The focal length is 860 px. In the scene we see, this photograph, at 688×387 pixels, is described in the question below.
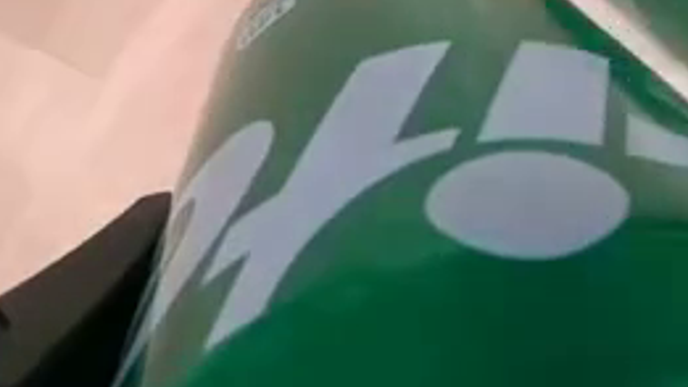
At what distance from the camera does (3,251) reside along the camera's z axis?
0.864 feet

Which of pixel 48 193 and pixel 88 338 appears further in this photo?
pixel 48 193

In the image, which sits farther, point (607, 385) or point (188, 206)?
point (188, 206)

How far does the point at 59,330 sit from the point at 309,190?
2.5 centimetres

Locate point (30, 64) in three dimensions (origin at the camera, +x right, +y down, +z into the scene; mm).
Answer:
(-85, -35, 233)

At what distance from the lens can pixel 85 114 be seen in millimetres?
243

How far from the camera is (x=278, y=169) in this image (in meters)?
0.072

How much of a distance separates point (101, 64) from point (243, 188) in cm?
17.5

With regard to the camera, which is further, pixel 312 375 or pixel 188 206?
pixel 188 206

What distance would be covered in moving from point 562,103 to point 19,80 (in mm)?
198

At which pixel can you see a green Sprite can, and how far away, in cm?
[536,325], 5.1 cm

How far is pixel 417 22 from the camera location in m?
0.088

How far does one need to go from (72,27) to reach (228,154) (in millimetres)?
163

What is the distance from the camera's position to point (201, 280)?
68 mm

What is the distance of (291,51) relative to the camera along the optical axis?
9.6 centimetres

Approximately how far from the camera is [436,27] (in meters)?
0.087

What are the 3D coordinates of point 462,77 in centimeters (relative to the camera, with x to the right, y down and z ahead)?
(1.0, -1.0, 7.4)

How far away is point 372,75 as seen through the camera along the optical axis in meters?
0.079
